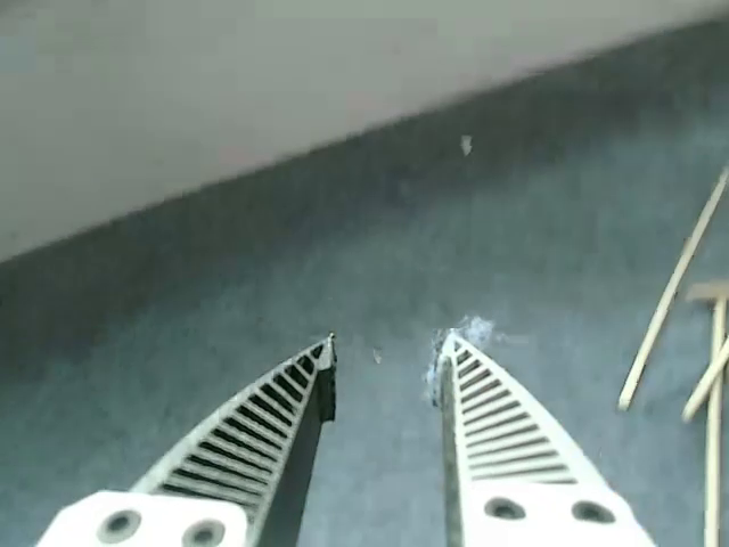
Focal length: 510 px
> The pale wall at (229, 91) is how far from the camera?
Roughly 40.2 centimeters from the viewpoint.
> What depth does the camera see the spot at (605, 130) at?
About 41.6 centimeters from the camera.
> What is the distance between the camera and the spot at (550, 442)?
Close to 9.0 centimeters.
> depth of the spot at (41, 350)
Maybe 46.3 centimeters.
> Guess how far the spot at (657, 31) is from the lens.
Roughly 42.5 centimeters.
